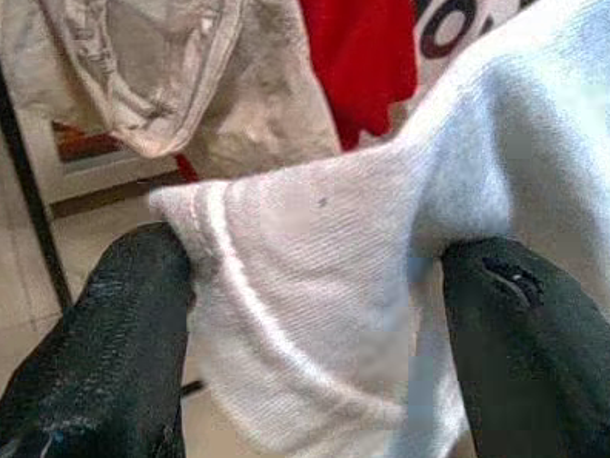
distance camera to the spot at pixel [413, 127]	0.089 m
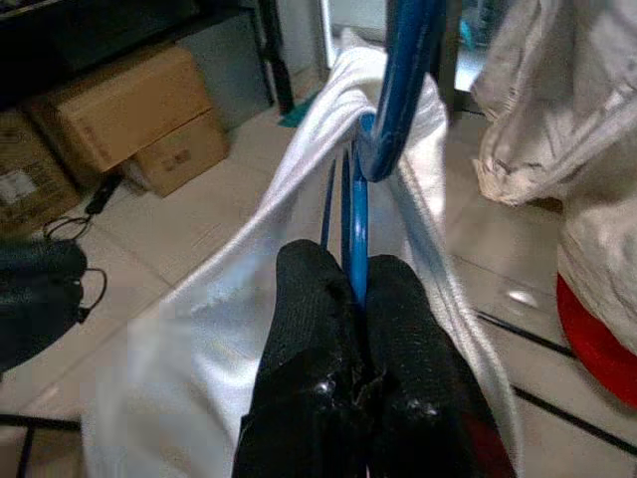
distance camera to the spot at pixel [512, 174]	0.497 m
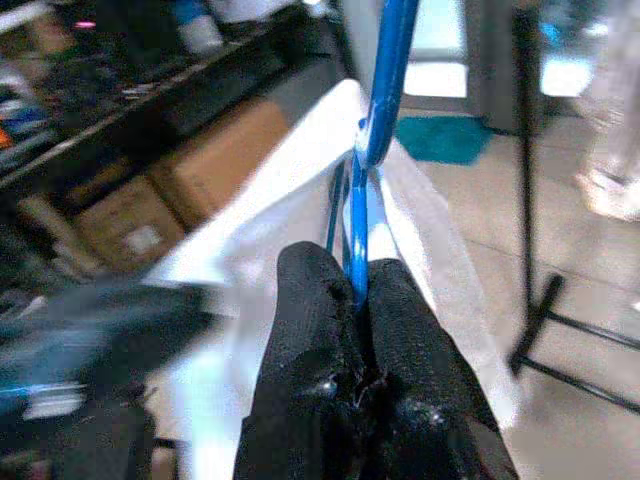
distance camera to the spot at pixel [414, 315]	0.069 m
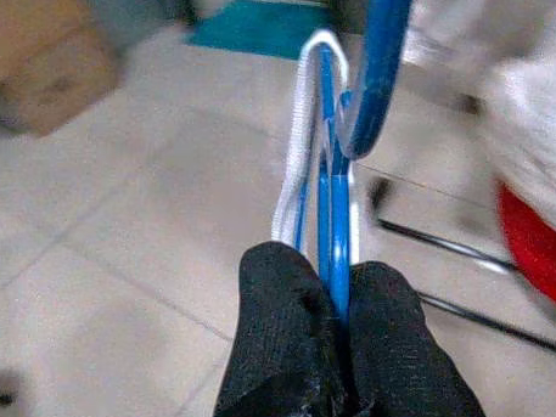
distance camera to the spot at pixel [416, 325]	0.071 m
